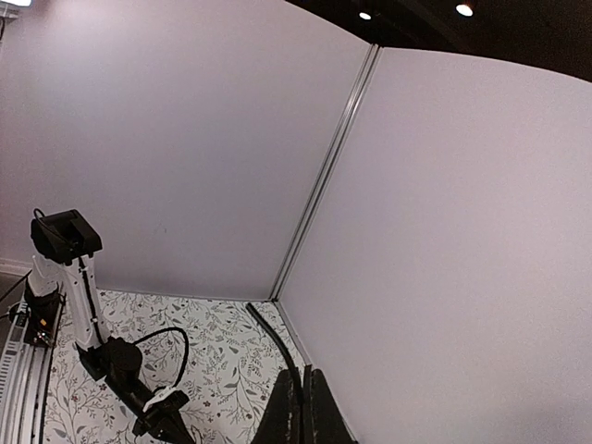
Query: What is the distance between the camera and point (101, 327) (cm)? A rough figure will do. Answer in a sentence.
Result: The camera is separated from point (101, 327) by 47 cm.
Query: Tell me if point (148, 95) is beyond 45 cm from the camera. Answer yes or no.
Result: Yes.
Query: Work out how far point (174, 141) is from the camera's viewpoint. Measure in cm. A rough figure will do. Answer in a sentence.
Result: The z-distance from the camera to point (174, 141) is 79 cm.
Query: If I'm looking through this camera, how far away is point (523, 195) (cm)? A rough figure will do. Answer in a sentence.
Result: From the viewpoint of this photo, point (523, 195) is 46 cm away.
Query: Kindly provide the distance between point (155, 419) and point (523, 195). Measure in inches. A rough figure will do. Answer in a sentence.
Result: Taking depth into account, point (155, 419) and point (523, 195) are 29 in apart.
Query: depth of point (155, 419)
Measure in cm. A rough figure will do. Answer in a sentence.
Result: The depth of point (155, 419) is 42 cm.
